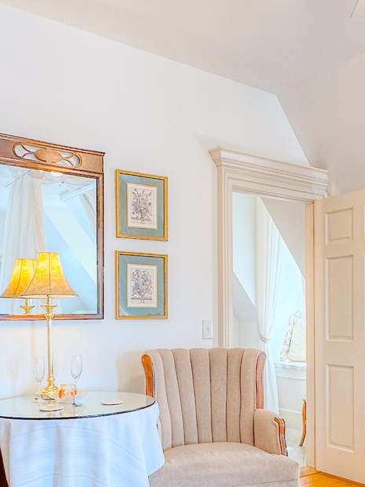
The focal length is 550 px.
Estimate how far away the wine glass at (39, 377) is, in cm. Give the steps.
Endpoints: (40, 356), (38, 399)
True size ≈ 19.3 cm
Size in the image = √((40 - 38)² + (399 - 356)²) = 43 px
Distance from the camera = focal length × true size / size in the image = 550 × 19.3 / 43 = 246.9 cm
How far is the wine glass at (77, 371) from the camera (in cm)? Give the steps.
Endpoints: (76, 355), (76, 393)
True size ≈ 17.6 cm
Size in the image = 393 - 355 = 38 px
Distance from the camera = focal length × true size / size in the image = 550 × 17.6 / 38 = 254.7 cm
